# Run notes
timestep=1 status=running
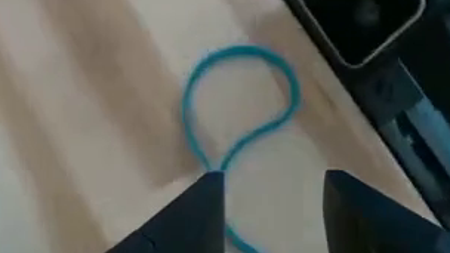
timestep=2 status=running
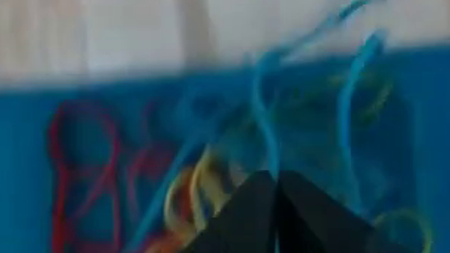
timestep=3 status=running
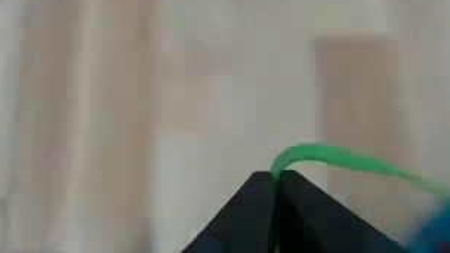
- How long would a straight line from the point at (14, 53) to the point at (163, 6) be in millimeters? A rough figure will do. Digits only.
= 88
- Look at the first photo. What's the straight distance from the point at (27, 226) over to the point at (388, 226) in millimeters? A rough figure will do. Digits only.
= 102
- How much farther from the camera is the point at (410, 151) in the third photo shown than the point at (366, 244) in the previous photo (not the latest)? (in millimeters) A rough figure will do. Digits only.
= 180
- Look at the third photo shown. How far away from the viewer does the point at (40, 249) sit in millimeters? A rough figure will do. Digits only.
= 237
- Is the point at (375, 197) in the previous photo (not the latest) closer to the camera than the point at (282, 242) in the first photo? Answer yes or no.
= no
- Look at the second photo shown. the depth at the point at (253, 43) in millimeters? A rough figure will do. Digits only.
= 214
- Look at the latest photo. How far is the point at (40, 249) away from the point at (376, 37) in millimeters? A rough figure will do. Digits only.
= 212
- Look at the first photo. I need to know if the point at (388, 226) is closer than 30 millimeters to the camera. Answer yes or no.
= no
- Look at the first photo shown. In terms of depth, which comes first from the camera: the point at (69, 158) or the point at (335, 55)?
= point at (69, 158)
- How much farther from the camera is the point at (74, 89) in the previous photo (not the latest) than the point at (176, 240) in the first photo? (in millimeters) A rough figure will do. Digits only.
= 146
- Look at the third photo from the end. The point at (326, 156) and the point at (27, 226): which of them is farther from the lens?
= point at (326, 156)
